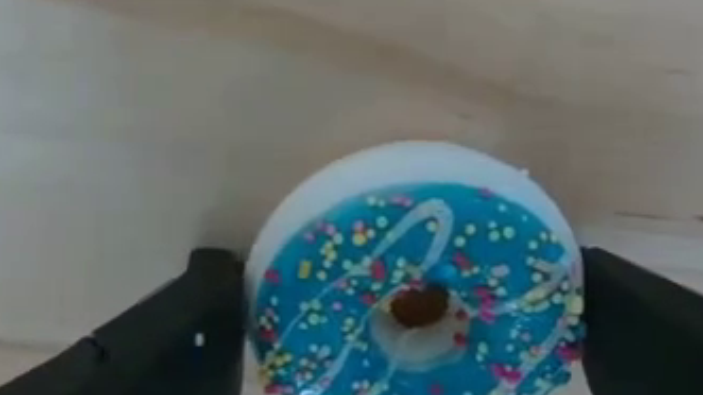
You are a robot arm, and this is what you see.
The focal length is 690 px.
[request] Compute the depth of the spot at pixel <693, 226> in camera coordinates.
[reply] Looks like 10.9 centimeters.
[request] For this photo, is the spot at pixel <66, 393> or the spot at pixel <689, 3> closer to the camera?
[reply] The spot at pixel <66, 393> is closest.
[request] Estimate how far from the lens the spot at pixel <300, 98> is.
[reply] Maybe 9.8 centimeters.
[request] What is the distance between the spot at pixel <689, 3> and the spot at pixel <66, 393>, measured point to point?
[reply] It comes to 9.1 centimeters.
